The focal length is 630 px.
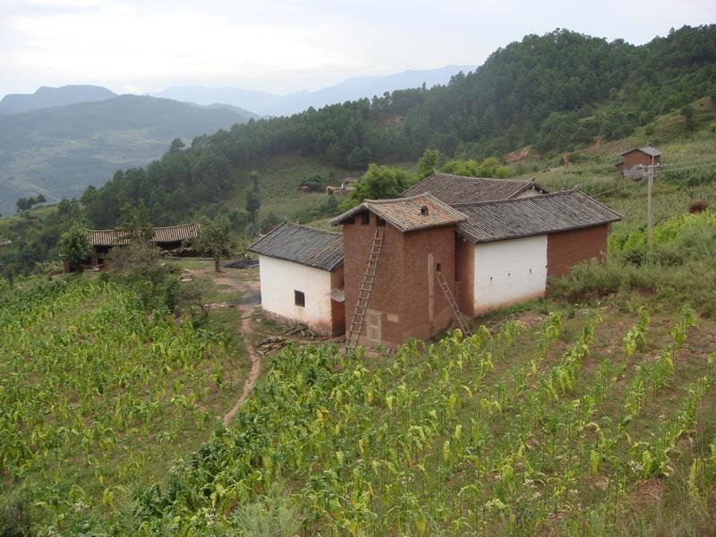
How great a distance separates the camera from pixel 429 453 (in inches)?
389

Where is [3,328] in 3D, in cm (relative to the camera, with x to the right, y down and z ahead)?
(-1345, 229, 2370)

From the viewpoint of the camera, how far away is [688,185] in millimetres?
36500

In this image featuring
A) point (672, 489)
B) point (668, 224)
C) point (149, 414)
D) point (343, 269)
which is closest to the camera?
point (672, 489)

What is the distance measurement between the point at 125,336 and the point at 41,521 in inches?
439

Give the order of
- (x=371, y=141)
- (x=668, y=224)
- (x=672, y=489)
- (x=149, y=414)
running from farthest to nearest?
1. (x=371, y=141)
2. (x=668, y=224)
3. (x=149, y=414)
4. (x=672, y=489)

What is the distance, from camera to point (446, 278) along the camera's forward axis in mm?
17125

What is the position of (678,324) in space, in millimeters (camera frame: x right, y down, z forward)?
(7104, 1238, 13844)

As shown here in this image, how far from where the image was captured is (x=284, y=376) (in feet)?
49.4

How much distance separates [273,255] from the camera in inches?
813

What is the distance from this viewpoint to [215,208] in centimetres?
6088

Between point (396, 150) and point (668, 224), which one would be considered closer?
point (668, 224)

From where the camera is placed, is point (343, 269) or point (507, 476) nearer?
point (507, 476)

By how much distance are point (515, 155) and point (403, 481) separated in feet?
194

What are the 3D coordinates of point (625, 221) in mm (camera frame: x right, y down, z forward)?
(13218, -2325, 30938)

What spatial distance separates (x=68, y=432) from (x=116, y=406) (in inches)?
50.2

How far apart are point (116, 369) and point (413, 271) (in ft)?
29.8

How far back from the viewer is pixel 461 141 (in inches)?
2805

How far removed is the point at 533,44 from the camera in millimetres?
78750

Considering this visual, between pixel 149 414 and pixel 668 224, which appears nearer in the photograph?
pixel 149 414

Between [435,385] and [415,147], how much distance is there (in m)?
66.3

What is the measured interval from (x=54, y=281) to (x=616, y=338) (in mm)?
28445

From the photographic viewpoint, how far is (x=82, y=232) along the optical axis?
34969mm
